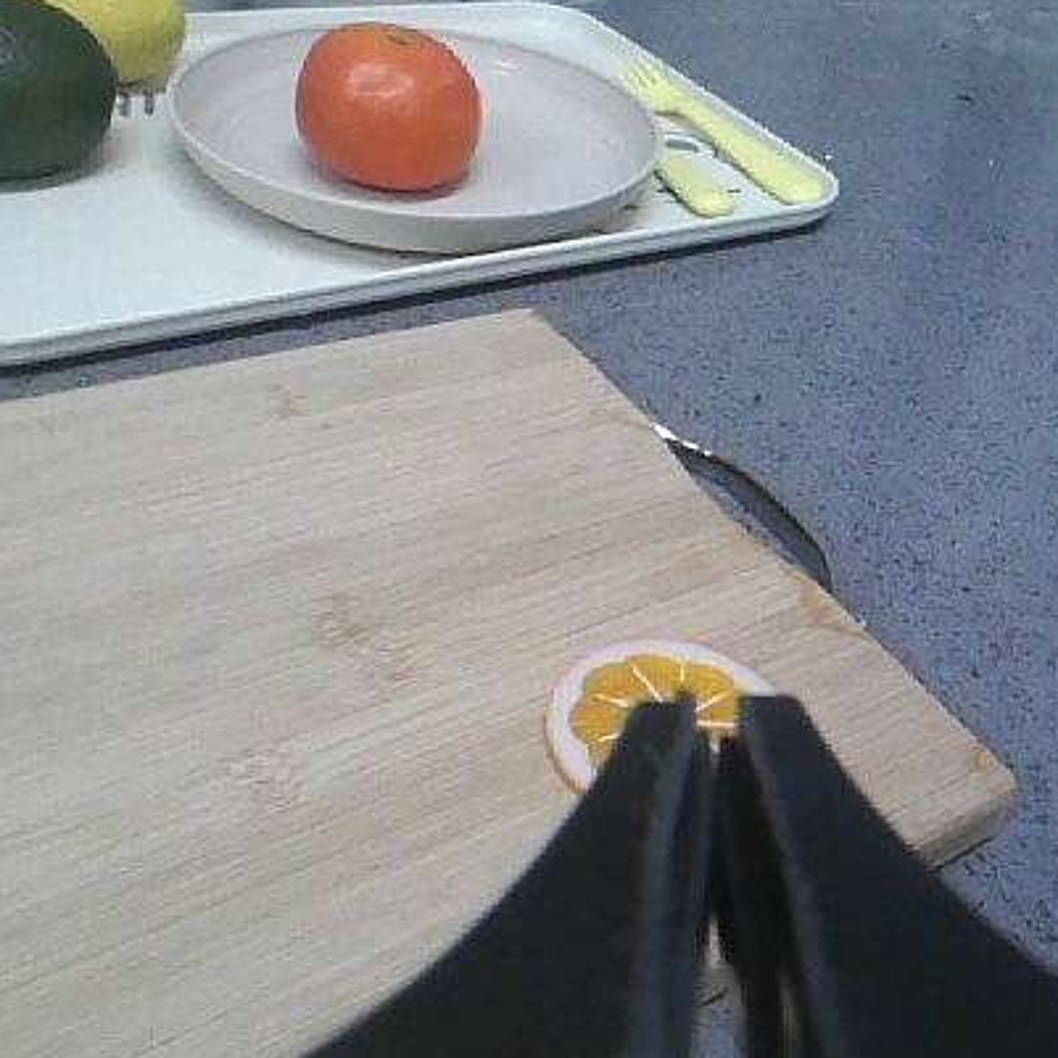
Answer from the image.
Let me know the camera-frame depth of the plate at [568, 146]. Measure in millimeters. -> approximately 601 mm
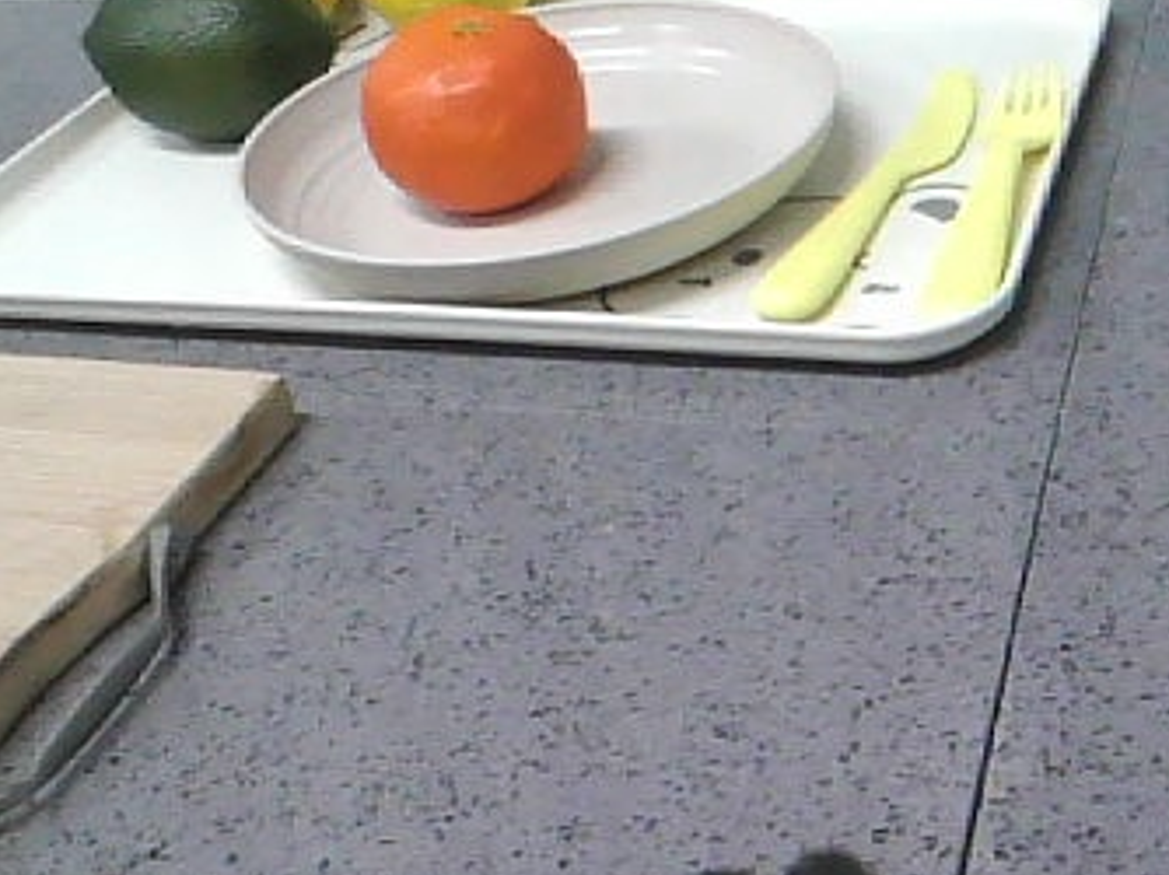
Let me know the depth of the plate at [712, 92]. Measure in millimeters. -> approximately 619 mm
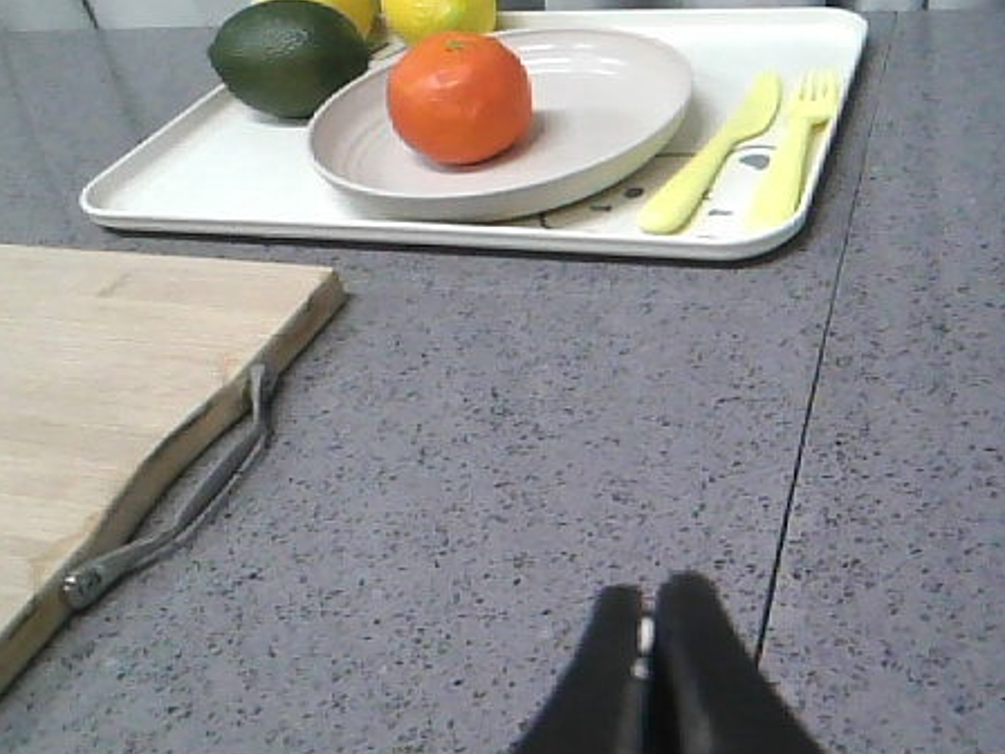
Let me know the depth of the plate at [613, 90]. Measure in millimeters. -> approximately 615 mm
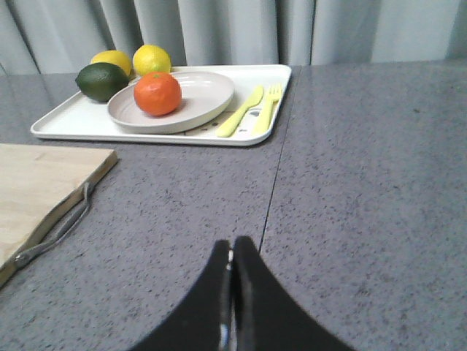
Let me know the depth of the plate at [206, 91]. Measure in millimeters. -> approximately 616 mm
